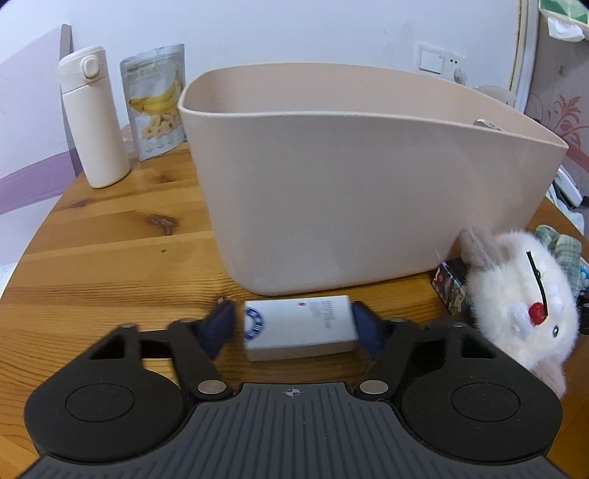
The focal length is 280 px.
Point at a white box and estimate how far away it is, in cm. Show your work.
Pixel: (303, 326)
Endpoints: (244, 331), (354, 325)
Span in the image = √((354 − 244)² + (331 − 325)²) = 110 px
True span ≈ 5.5 cm
Depth = focal length × true span ÷ span in the image = 280 × 5.5 ÷ 110 = 14.0 cm
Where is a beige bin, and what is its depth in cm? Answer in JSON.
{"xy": [336, 175], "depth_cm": 10.5}
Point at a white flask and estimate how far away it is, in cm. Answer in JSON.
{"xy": [87, 94], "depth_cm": 20.6}
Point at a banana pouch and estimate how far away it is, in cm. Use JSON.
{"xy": [154, 77], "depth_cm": 28.4}
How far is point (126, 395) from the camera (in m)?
0.051
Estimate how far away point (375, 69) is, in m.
0.253
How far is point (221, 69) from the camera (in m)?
0.216
